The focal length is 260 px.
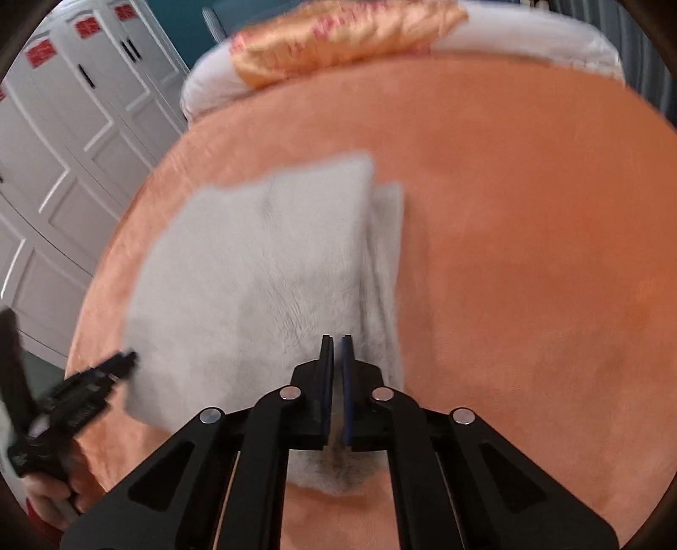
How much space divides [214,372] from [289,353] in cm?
5.5

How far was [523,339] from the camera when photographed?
0.15 m

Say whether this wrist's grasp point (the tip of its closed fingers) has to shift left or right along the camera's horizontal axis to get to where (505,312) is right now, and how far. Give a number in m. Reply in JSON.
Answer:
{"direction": "right", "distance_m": 0.124}

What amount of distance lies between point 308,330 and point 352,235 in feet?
0.21

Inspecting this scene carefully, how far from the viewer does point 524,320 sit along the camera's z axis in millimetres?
157

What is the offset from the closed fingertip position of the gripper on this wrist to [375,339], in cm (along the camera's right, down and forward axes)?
(2.0, 0.0, 1.5)

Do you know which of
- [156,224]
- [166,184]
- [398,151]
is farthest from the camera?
[166,184]

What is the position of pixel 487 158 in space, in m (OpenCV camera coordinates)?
(0.175, -0.138, 0.249)

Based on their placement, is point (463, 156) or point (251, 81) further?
point (251, 81)

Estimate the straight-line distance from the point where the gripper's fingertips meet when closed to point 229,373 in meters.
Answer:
0.07

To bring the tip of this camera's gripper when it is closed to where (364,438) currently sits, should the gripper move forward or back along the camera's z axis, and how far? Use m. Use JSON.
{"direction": "back", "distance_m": 0.067}

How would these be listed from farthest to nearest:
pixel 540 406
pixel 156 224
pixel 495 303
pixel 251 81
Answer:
pixel 251 81 → pixel 156 224 → pixel 495 303 → pixel 540 406

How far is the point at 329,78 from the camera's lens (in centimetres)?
55.1

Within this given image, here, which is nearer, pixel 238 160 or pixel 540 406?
pixel 540 406

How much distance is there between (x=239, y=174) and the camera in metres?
0.40

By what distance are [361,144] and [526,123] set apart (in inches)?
10.26

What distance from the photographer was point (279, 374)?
5.30 inches

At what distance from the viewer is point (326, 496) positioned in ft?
0.43

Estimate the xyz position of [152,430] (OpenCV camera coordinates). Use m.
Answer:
(-0.200, 0.167, 0.189)

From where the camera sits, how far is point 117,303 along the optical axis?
0.35 meters

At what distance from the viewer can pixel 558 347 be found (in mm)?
136

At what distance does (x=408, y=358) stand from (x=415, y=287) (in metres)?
0.06

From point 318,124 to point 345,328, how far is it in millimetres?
394

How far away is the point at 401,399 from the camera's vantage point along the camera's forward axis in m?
0.07

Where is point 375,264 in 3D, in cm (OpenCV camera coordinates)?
(2.5, -0.7, 17.4)

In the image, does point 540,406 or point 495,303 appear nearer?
point 540,406

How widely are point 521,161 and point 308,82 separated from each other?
2.008 ft
